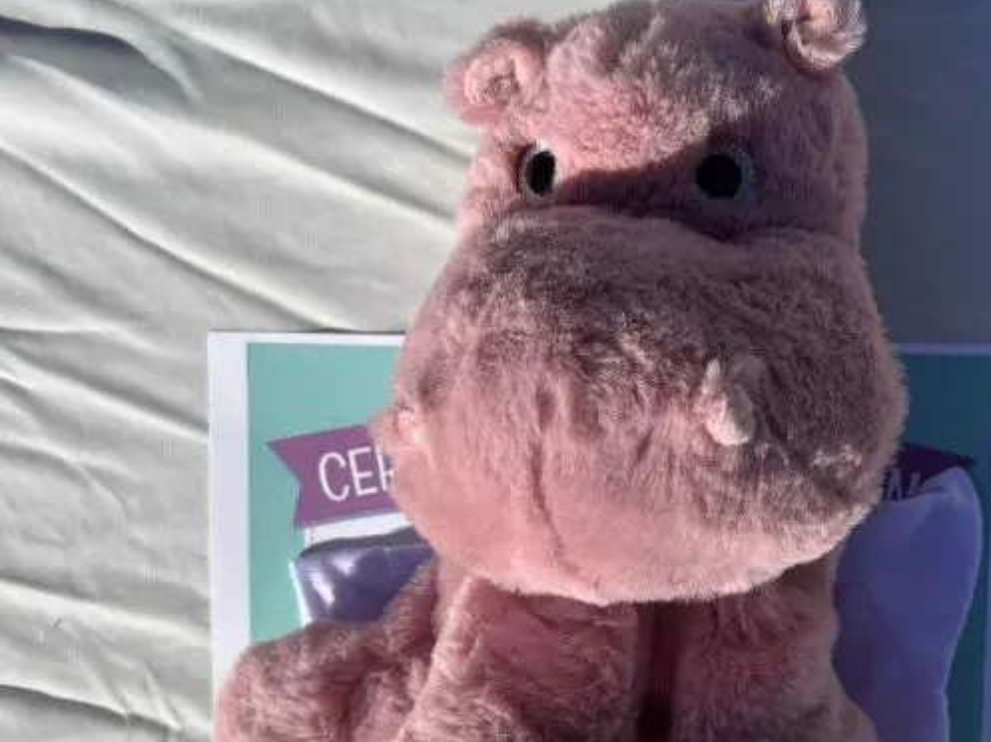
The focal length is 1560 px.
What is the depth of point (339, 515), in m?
0.627
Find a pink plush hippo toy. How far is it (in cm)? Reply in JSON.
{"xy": [593, 613], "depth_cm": 46.8}
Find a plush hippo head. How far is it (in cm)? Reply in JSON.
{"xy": [655, 304], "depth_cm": 40.1}
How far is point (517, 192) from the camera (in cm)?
48.3
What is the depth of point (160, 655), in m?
0.653
